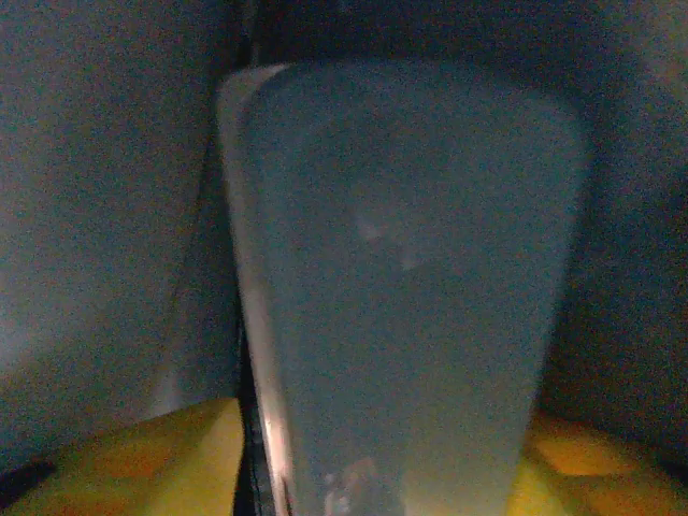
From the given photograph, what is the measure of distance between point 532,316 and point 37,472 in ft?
0.250

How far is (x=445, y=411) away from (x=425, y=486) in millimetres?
14

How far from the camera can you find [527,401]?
6.4 cm

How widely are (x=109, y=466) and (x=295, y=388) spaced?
35mm

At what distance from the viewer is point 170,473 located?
0.061 metres

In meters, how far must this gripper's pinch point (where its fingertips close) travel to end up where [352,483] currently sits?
0.025

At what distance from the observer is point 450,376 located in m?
0.062

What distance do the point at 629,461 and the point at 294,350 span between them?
0.053m

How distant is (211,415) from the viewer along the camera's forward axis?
80 mm

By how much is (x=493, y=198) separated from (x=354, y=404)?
36 millimetres

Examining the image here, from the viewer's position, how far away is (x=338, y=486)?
0.225 ft

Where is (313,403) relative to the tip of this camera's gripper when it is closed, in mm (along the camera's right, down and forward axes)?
(-6, -13, -30)

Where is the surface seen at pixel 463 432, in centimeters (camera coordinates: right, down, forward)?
(1.8, 2.6, 6.4)

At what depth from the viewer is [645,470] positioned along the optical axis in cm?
6.0

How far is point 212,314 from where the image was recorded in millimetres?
108

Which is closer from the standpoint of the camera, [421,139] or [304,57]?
[421,139]

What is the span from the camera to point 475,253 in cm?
5.7

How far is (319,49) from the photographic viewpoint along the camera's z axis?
0.083 metres

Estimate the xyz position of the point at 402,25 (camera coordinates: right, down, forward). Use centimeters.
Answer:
(1.0, -4.2, 7.5)

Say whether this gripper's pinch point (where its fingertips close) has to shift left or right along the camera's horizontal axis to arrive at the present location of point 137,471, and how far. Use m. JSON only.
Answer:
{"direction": "left", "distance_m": 0.037}

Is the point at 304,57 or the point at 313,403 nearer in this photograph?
the point at 313,403

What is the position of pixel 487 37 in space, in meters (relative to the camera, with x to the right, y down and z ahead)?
(0.024, -0.038, 0.070)
